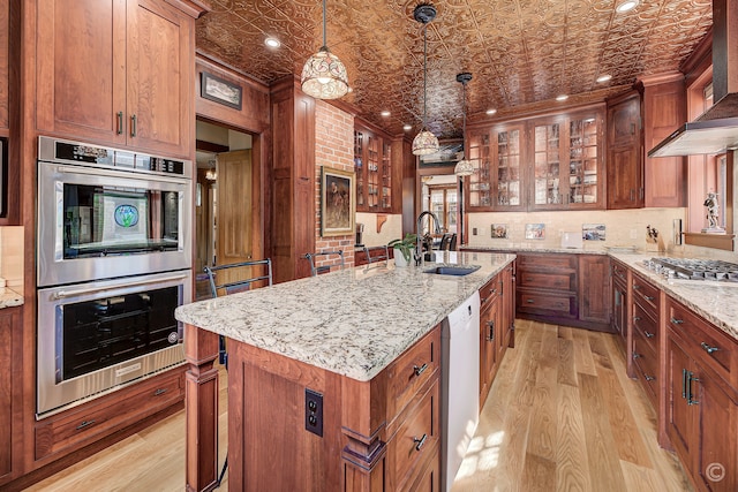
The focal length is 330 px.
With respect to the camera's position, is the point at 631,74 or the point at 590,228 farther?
the point at 590,228

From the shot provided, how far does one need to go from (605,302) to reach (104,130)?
4.81 meters

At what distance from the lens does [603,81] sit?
357 centimetres

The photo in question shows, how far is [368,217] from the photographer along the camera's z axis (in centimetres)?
545

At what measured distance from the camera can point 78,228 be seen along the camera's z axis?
1.72 metres

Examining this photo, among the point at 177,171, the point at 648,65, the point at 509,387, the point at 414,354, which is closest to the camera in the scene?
the point at 414,354

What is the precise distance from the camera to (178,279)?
213 centimetres

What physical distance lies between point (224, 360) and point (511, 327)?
2.71 metres

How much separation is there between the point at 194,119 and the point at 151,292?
119cm

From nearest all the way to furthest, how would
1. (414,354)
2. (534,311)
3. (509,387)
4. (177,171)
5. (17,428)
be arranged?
(414,354) → (17,428) → (177,171) → (509,387) → (534,311)

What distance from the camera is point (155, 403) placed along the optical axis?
2.03m

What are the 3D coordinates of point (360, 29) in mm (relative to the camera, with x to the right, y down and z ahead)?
(-69, -1725, 2611)

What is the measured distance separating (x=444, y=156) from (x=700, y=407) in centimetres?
573

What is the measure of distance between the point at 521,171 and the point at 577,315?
2016 millimetres

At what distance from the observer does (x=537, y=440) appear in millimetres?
1897

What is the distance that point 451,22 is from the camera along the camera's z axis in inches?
98.7

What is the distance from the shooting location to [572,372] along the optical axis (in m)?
2.78

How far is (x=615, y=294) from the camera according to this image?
11.3 ft

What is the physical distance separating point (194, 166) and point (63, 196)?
0.75 meters

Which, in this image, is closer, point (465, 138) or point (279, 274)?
point (279, 274)

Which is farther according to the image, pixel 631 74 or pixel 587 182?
pixel 587 182

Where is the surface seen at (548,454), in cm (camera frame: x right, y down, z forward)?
(97, 113, 178)

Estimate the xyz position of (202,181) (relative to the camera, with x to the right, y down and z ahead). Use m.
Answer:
(-3.74, -1.45, 7.37)
